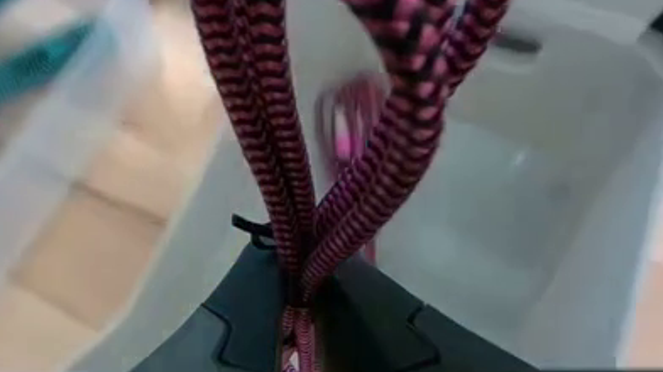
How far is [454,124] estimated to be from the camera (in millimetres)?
265

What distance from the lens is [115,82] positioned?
0.885 ft

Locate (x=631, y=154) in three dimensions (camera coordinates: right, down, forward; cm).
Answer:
(10.1, -1.1, 20.2)

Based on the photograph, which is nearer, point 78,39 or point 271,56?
point 271,56

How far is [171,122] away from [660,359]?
0.23 meters

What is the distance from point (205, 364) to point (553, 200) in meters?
0.21

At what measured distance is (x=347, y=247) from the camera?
82mm

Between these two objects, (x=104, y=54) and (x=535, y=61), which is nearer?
(x=535, y=61)

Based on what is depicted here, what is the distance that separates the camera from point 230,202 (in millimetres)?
250

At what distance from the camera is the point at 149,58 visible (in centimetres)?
27.4

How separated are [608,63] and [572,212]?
70 millimetres

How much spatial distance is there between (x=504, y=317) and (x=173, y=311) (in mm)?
137

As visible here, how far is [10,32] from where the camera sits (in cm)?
27.7

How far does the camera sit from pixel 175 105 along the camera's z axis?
0.27 meters

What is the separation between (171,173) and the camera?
0.25 m

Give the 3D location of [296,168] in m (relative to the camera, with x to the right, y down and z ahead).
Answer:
(-0.005, -0.003, 0.079)

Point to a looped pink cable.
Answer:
(350, 56)

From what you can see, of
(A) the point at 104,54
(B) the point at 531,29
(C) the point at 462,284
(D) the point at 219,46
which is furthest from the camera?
(A) the point at 104,54
